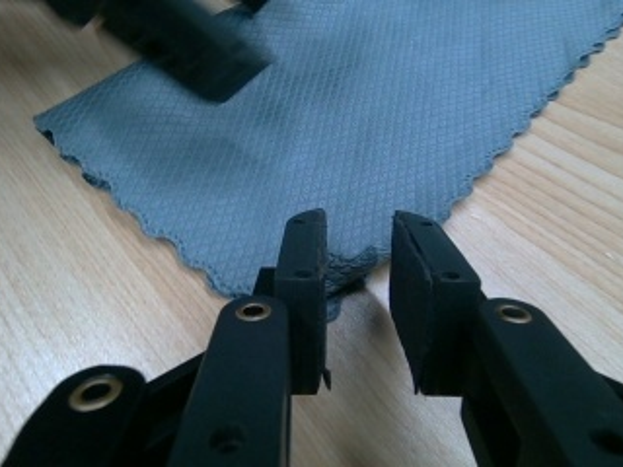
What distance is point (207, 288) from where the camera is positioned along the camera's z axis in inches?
4.61

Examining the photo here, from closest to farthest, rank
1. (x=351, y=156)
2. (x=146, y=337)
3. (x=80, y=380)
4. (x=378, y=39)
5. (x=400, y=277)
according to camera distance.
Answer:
(x=80, y=380), (x=400, y=277), (x=146, y=337), (x=351, y=156), (x=378, y=39)

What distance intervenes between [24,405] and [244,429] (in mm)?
87

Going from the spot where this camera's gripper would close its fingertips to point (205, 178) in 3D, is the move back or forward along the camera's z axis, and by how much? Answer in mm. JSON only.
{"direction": "forward", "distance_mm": 26}

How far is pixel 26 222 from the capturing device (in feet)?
0.426

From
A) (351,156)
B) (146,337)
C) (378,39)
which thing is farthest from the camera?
(378,39)

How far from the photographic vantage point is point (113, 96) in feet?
0.500

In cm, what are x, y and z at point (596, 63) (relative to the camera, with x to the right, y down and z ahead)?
(11.6, -7.0, 16.8)

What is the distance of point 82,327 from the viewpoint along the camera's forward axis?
0.113 m

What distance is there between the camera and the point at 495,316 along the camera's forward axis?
63mm

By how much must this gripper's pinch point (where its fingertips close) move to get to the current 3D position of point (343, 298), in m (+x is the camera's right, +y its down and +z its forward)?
(-0.004, 0.011, 0.002)

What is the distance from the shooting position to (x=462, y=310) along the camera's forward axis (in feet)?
0.218

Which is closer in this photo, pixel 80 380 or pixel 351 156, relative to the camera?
pixel 80 380

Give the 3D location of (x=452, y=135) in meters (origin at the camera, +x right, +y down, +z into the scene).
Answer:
(0.049, -0.034, 0.146)

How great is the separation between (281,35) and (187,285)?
0.111 metres

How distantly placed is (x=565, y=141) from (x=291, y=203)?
0.101 metres

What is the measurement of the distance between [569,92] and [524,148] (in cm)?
3.8

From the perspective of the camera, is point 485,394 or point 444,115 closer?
point 485,394

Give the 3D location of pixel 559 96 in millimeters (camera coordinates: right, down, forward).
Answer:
(95, -53, 158)

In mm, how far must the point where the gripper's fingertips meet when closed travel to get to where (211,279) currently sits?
40

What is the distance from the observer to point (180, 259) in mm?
123

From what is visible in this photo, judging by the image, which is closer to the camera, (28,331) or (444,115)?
(28,331)

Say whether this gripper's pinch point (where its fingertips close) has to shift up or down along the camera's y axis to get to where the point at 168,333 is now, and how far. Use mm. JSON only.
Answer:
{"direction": "down", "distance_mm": 20}

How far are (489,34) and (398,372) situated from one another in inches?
5.85

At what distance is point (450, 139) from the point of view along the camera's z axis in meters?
0.145

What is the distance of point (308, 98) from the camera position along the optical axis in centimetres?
15.6

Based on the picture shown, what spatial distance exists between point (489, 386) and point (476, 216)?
78mm
